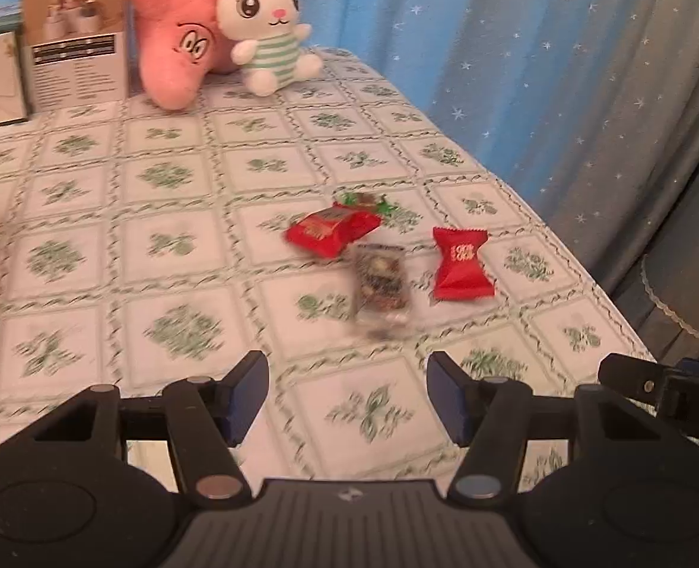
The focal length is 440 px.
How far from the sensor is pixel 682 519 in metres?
0.045

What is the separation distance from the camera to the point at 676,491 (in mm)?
50

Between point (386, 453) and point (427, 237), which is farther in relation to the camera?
point (427, 237)

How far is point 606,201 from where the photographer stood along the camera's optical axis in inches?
41.03

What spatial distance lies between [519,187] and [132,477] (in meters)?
1.216

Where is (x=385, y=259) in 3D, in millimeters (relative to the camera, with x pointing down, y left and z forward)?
(-18, -28, 335)

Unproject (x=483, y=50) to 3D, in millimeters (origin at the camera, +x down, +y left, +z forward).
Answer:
(-463, -271, 770)

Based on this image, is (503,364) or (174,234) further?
(174,234)

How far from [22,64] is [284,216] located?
1.269ft

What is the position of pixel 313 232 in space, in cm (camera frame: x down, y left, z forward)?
(-4.0, 2.8, 34.0)

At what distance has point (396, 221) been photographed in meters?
0.403

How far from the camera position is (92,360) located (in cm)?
25.2

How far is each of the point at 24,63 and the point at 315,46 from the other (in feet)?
1.613

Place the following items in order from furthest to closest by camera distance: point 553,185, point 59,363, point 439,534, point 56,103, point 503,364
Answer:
point 553,185
point 56,103
point 503,364
point 59,363
point 439,534

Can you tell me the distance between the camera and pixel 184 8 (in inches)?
17.28

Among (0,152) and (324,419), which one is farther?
(0,152)

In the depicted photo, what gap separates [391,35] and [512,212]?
51.7 centimetres

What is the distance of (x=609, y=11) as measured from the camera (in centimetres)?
71.9

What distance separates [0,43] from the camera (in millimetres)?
329

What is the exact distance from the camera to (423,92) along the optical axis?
34.10 inches

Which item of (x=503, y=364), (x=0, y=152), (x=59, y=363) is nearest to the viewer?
(x=59, y=363)

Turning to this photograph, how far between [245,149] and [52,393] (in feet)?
0.991

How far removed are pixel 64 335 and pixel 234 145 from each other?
0.864ft
